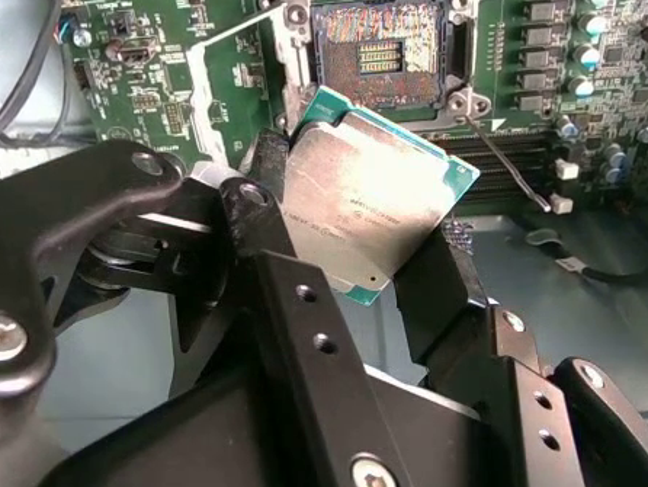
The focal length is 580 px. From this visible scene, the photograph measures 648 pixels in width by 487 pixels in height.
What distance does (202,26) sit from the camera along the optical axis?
256 mm

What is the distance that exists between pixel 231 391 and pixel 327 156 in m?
0.078

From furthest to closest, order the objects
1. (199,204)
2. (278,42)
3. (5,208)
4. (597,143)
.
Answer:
(597,143) → (278,42) → (199,204) → (5,208)

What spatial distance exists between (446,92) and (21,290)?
23.5 cm

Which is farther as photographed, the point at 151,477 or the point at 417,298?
the point at 417,298

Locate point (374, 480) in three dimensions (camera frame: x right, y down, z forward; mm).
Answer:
(6, 27, 65)

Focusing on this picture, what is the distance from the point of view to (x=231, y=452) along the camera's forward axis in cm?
6.7

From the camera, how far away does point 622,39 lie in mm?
257

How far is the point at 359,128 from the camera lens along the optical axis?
0.452 ft

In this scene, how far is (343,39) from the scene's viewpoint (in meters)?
0.256

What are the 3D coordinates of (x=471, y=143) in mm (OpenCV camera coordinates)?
(74, -50, 288)

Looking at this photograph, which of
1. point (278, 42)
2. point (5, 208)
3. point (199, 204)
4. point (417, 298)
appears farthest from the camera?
point (278, 42)

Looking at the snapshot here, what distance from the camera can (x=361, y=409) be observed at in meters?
0.072

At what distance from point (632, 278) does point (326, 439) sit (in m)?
0.242

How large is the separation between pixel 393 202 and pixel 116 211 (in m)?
0.072

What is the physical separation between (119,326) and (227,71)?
0.130 metres

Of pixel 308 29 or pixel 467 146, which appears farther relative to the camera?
pixel 467 146

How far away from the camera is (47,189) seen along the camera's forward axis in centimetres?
8.8

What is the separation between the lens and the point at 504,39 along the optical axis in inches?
10.16

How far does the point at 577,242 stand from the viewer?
11.52 inches

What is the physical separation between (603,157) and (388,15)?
0.134 m

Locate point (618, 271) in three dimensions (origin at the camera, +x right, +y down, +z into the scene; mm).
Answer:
(138, 13, 271)
